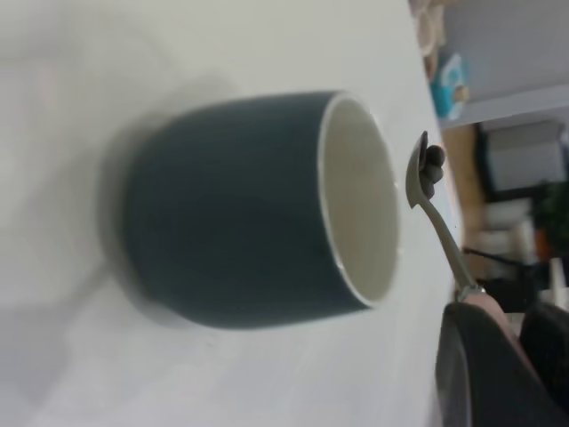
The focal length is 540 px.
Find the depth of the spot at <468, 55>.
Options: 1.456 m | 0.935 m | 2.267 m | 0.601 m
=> 1.456 m
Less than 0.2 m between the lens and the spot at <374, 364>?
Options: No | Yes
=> No
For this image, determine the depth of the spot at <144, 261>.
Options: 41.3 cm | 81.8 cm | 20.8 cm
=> 20.8 cm
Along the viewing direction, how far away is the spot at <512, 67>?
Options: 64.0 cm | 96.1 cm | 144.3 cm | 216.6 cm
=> 144.3 cm
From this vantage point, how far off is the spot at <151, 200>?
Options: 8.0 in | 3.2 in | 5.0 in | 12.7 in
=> 8.0 in
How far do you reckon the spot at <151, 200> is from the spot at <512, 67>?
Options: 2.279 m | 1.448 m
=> 1.448 m
